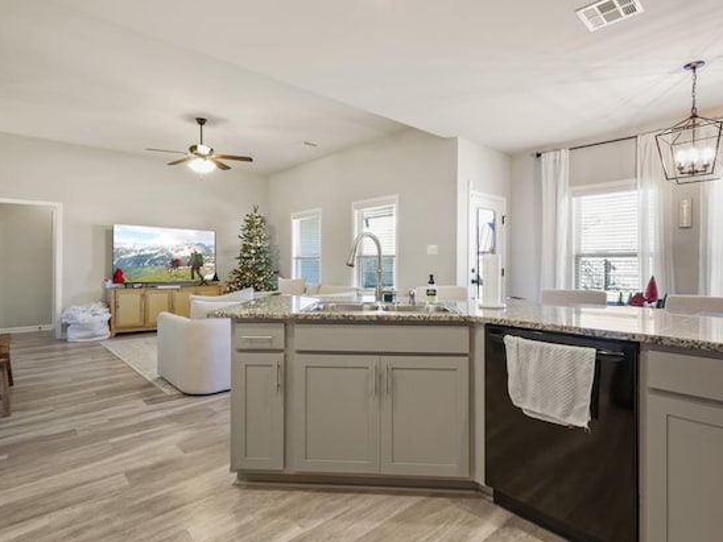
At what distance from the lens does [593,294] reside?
2829mm

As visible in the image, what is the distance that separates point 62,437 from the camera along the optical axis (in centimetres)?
265

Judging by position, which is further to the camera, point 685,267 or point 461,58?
point 685,267

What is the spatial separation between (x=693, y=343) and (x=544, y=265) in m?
4.32

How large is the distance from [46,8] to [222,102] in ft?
6.03

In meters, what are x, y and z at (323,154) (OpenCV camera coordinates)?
(-0.64, -1.96, 6.90)

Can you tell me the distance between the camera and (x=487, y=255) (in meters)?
2.25

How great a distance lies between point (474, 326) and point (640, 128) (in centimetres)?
430

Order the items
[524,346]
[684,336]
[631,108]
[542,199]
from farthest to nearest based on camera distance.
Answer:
[542,199] → [631,108] → [524,346] → [684,336]

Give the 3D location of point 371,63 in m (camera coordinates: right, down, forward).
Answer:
(0.08, -1.63, 3.23)

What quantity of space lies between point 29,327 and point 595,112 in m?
8.82

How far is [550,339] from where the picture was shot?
1.67m

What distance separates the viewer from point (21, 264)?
22.6ft

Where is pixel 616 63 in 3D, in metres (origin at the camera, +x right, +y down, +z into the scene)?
(2.01, -1.63, 3.27)

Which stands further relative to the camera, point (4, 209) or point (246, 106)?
point (4, 209)

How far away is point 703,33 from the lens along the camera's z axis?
283cm

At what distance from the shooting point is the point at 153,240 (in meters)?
6.95

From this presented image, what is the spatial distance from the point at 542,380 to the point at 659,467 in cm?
45

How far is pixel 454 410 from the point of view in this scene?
6.40ft

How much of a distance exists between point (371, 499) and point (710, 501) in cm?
131

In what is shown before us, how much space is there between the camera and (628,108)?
13.9ft

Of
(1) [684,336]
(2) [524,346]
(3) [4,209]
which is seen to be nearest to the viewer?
(1) [684,336]
